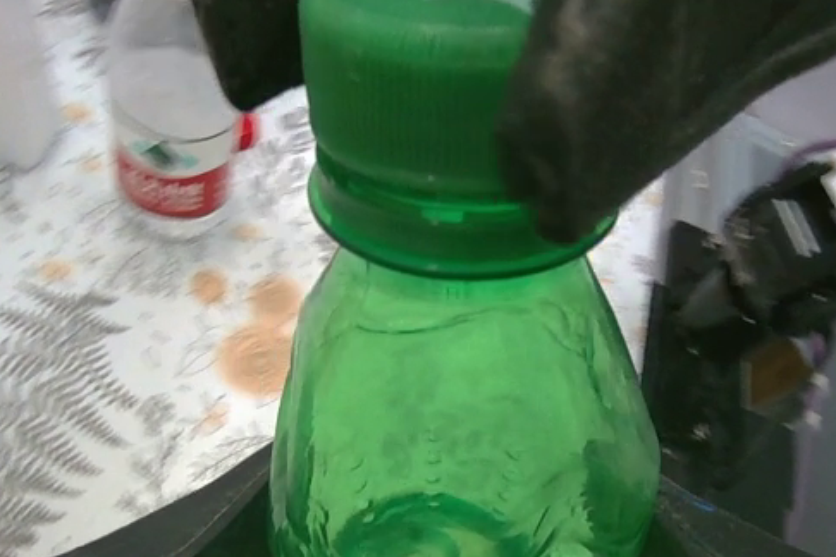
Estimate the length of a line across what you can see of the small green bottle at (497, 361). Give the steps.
Physical span: about 4.4 cm
Endpoints: (293, 361), (630, 361)
Apparent span = 630 - 293 = 337 px
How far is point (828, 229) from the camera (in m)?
0.368
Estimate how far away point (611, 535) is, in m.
0.089
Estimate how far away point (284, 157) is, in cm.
45.2
